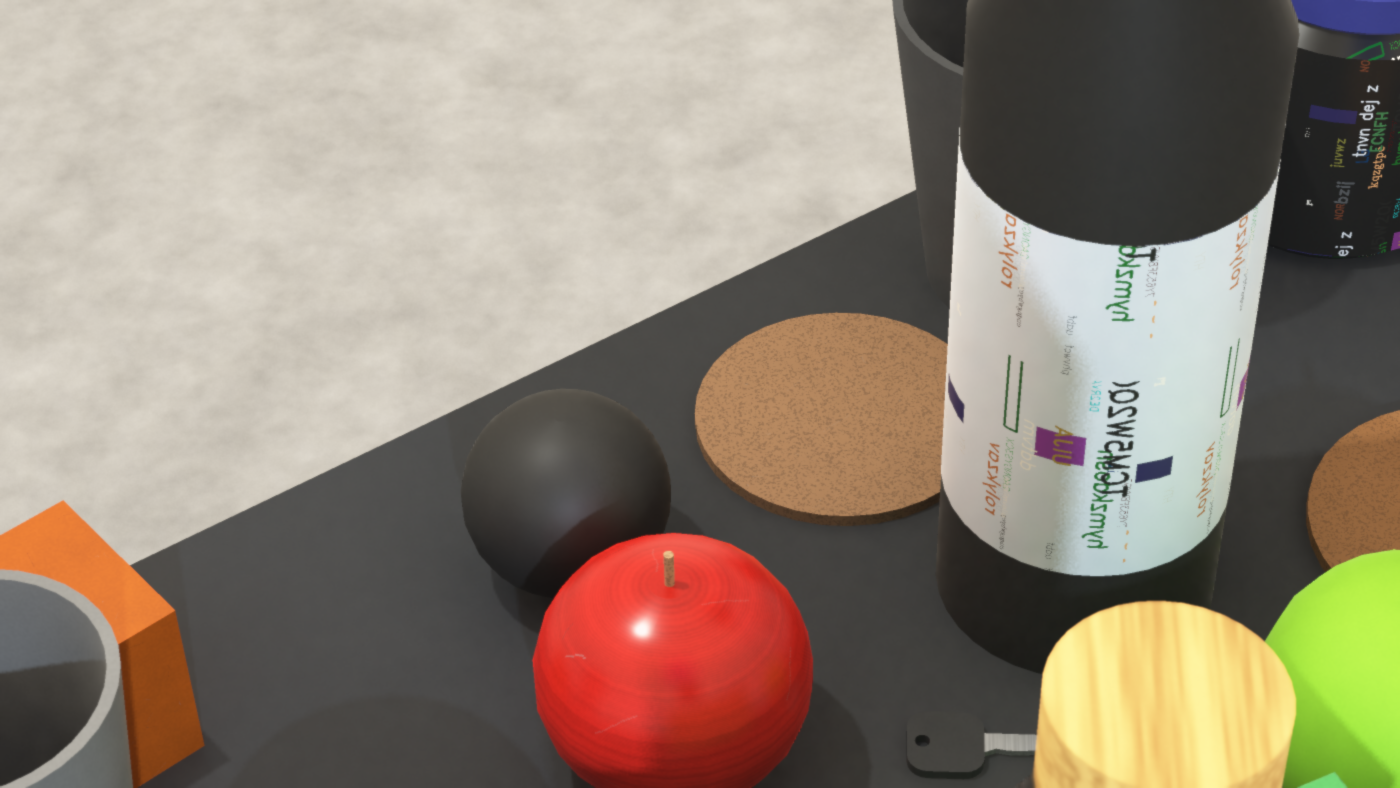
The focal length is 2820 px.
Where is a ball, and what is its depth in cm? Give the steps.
Location: (561, 486)
Edge pixels: (471, 537), (650, 431)
Size in pixels = sqrt((650 - 471)**2 + (537 - 431)**2) = 208 px
Actual size ~ 5.5 cm
Distance from the camera = focal length * actual size / size in pixels = 2820 * 5.5 / 208 = 74.6 cm
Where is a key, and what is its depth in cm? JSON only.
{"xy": [957, 745], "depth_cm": 72.8}
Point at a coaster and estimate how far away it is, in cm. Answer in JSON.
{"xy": [828, 418], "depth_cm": 81.6}
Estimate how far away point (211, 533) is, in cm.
79.3
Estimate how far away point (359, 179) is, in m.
2.301
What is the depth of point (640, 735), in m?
0.677
